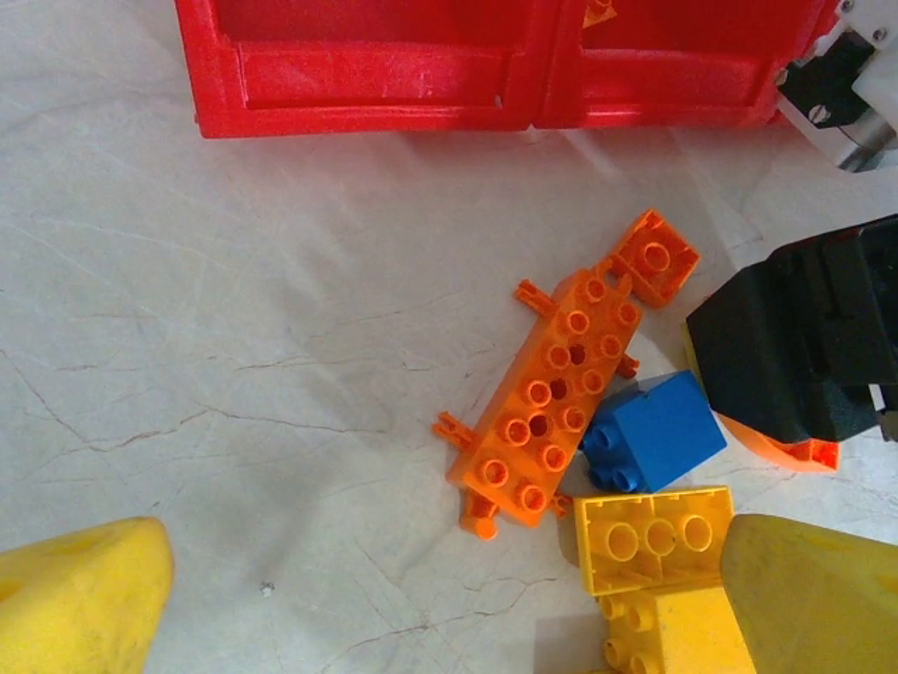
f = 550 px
Operator: On which side of the orange lego seen at (653, 253) does the gripper appear in the picture, right or left?
Robot: left
Operator: Name the horizontal side of the gripper, as seen in the picture, where the blue brick seen at (653, 431) is.
Robot: right
Operator: Given the orange lego seen at (653, 253), is the blue brick seen at (653, 431) down or up from it in the picture?
Robot: down
